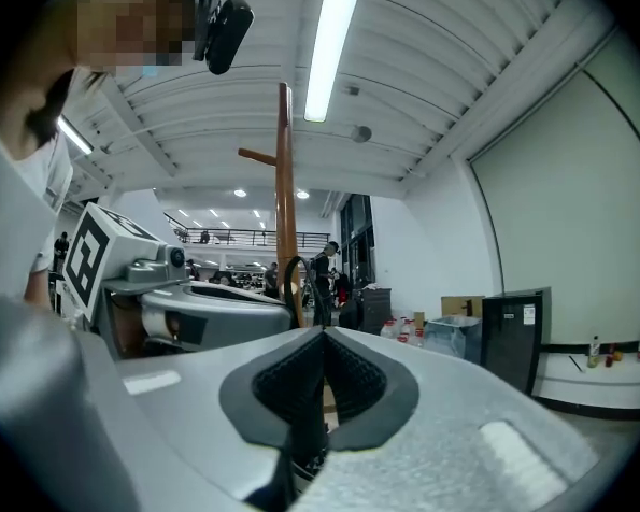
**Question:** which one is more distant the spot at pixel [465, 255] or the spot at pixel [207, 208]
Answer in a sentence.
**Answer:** Ranking the spot at pixel [465, 255] and the spot at pixel [207, 208] by depth, the farther comes out as the spot at pixel [207, 208].

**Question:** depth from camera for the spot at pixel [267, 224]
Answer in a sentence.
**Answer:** The camera is separated from the spot at pixel [267, 224] by 5.46 meters.

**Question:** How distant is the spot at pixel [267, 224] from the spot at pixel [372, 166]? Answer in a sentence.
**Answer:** A string stretched from the spot at pixel [372, 166] to the spot at pixel [267, 224] would measure 4.24 meters.

